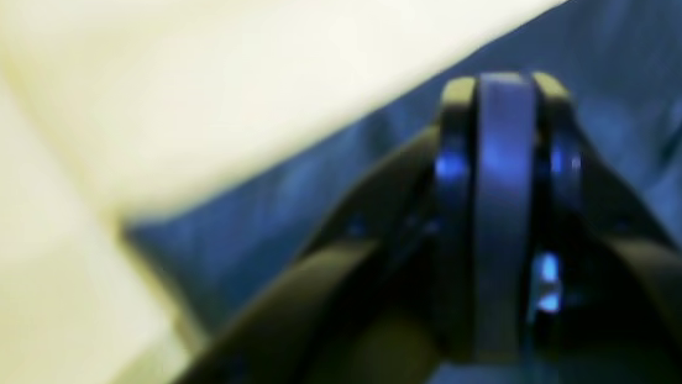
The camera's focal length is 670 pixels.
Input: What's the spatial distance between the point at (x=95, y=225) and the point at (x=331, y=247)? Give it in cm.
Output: 10.6 centimeters.
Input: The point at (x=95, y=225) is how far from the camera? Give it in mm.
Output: 178 millimeters.
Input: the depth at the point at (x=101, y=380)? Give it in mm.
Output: 167 millimeters.
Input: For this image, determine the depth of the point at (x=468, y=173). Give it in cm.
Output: 9.9 centimeters.
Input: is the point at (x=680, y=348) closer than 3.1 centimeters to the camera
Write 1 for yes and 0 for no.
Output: 0
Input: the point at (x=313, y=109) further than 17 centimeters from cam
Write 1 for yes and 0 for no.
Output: 1
